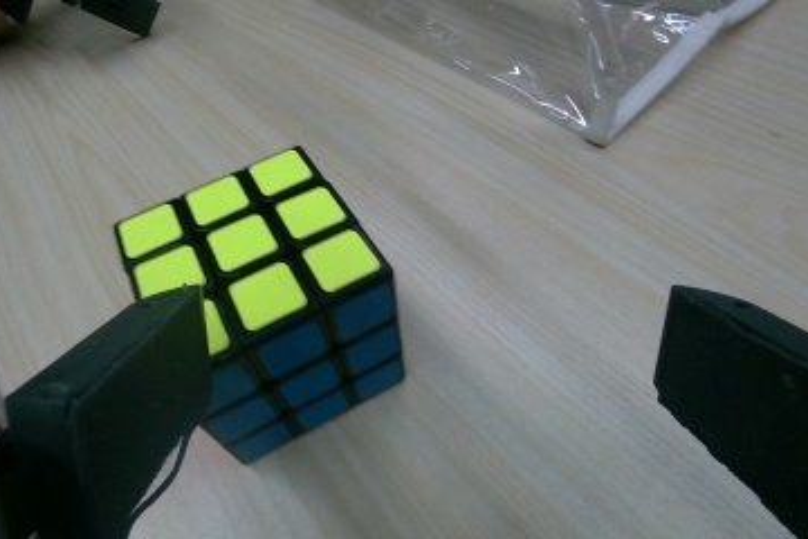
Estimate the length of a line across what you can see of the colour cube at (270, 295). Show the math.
Physical span: about 7.5 cm
Endpoints: (213, 182), (332, 416)
Apparent span = sqrt((332 - 213)^2 + (416 - 182)^2) = 263 px
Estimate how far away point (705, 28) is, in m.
0.251
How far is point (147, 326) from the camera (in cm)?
7.0
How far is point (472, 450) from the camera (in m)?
0.142
